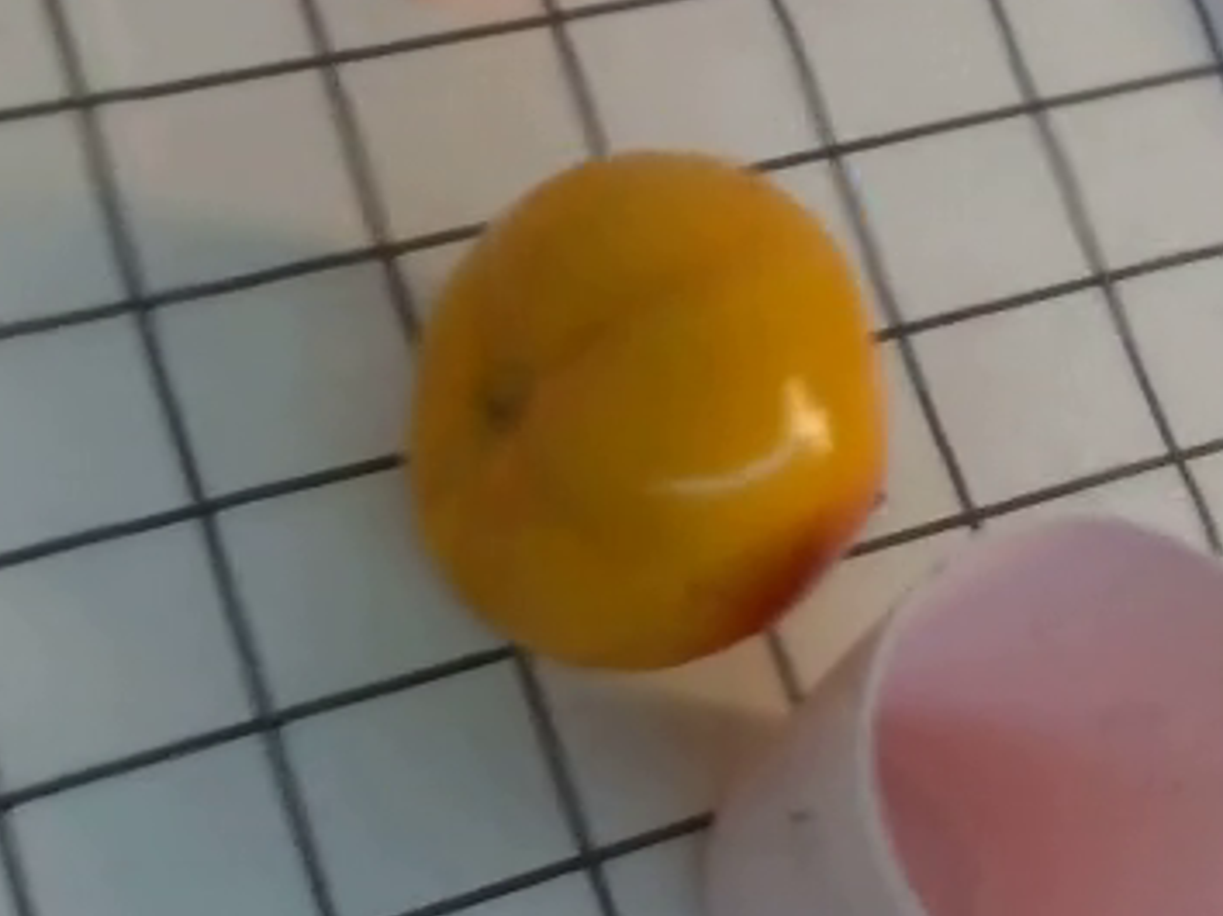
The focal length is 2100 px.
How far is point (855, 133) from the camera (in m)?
0.412
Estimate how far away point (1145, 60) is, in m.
0.431
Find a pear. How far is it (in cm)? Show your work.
Location: (647, 406)
Endpoints: (647, 153), (647, 672)
Span in the image = 672 − 153 = 519 px
True span ≈ 7.9 cm
Depth = focal length × true span / span in the image = 2100 × 7.9 / 519 = 32.0 cm
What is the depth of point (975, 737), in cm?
36.2
